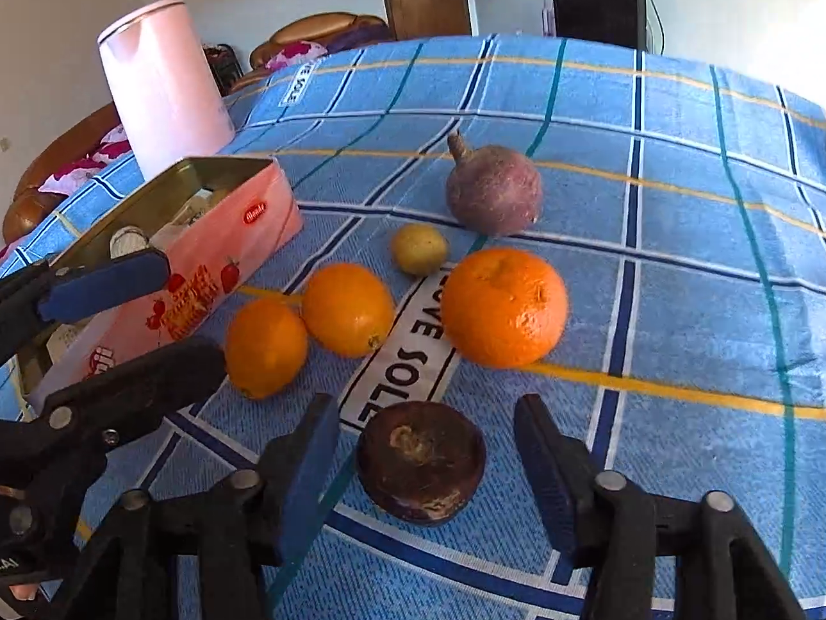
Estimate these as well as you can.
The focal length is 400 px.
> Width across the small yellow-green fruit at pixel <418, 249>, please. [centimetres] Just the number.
2.6
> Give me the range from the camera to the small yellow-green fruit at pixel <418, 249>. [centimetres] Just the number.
17.7
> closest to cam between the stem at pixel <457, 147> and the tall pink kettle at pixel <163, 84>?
stem
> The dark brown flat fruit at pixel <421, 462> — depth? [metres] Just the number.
0.103
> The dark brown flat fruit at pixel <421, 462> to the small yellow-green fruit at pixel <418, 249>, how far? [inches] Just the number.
4.0
